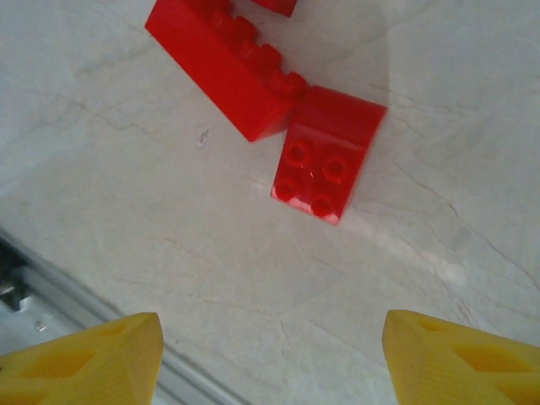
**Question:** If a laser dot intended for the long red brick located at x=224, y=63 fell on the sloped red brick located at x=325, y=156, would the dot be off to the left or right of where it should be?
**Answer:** Right.

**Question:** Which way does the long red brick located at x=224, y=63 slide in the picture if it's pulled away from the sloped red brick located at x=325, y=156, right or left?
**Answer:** Left.

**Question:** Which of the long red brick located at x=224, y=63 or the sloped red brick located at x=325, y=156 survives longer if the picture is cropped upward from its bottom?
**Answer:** The long red brick.

